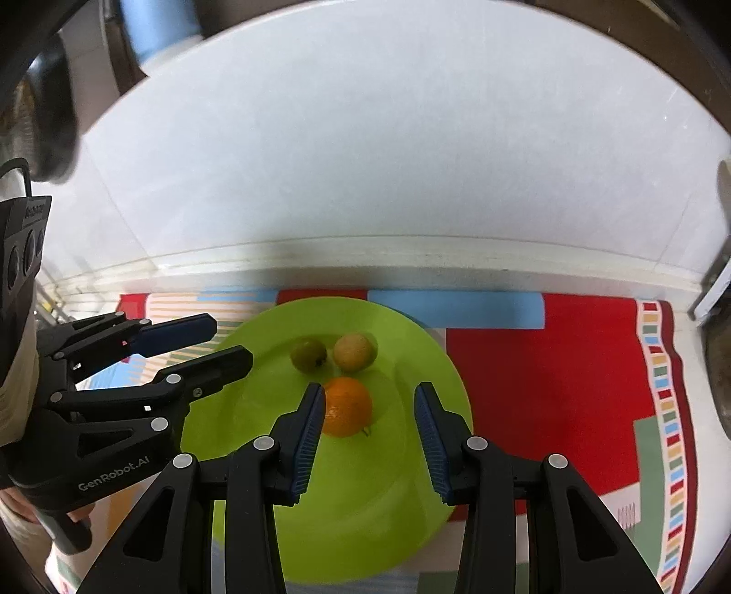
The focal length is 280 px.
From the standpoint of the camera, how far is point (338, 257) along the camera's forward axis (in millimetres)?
233

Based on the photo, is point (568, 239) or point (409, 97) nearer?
point (409, 97)

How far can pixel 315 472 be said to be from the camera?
168mm

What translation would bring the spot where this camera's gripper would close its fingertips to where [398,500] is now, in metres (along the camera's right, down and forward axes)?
(0.017, 0.078, 0.017)

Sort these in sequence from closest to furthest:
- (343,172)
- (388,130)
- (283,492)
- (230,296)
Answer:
1. (283,492)
2. (388,130)
3. (343,172)
4. (230,296)

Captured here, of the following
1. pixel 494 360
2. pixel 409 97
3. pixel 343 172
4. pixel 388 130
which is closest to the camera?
pixel 409 97

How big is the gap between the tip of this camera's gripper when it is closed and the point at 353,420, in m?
0.04

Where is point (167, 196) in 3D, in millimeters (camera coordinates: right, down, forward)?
(-188, -110, 195)

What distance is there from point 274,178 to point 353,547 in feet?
0.84

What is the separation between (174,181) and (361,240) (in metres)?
0.18

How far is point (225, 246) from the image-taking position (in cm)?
24.5

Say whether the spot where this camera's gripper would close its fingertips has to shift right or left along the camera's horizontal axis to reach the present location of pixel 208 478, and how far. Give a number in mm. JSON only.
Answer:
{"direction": "left", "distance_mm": 46}

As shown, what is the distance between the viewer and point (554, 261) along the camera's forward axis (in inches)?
7.98

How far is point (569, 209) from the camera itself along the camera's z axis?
16.8 centimetres

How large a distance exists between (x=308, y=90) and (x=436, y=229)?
0.14m

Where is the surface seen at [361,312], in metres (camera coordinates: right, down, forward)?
(-0.007, -0.001, 0.227)

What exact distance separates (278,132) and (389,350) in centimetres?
17.7

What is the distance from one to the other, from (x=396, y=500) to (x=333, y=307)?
156 mm

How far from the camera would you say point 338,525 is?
0.14 metres

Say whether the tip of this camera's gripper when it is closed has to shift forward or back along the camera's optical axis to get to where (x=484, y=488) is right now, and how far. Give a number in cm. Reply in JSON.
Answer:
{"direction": "back", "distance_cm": 7.5}

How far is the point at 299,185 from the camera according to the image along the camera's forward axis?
7.42 inches

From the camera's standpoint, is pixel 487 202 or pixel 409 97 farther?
pixel 487 202

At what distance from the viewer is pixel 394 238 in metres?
0.22

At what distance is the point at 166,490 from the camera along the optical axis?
0.156 ft

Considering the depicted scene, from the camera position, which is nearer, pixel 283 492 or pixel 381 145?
pixel 283 492

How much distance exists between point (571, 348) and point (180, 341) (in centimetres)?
29.0

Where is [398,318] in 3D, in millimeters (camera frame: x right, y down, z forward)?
(22, 3, 218)
